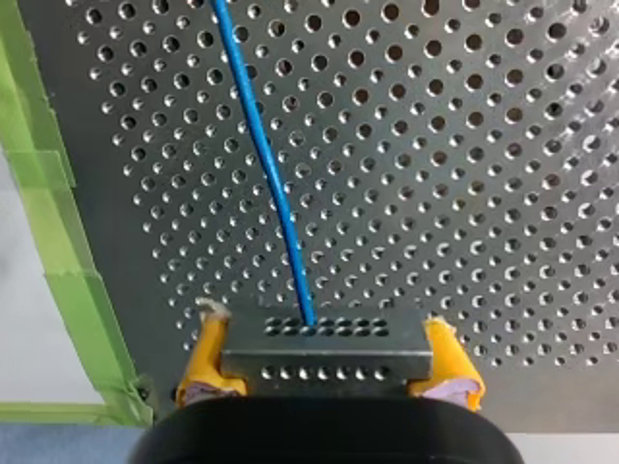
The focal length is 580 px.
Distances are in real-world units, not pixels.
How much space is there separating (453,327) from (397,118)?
0.15 m

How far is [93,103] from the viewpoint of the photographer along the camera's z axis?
1.152ft

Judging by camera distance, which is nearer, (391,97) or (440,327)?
(440,327)

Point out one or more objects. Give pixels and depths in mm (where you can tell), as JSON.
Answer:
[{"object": "grey metal connector block", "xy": [324, 358], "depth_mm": 111}, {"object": "perforated metal table", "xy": [505, 145], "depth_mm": 323}, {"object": "thin blue cable", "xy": [269, 165]}]

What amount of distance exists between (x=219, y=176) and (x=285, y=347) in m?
0.26

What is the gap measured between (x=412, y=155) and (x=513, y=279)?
10.4 cm

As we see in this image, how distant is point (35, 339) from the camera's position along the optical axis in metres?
0.46

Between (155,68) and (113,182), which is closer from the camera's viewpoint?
(155,68)

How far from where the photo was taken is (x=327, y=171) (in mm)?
347

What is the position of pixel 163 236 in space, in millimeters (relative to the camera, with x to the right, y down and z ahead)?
(-97, 3, 391)

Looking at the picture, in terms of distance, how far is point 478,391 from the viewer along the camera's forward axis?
114 mm

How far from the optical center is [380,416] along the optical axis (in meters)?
0.08

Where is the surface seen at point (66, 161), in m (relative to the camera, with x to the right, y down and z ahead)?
(-0.153, -0.044, 0.373)

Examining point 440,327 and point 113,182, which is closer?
point 440,327

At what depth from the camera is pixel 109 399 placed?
48.0 cm

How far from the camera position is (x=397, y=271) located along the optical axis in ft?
1.22

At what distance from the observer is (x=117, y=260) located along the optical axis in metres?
0.41

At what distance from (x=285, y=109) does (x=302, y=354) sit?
0.24 metres
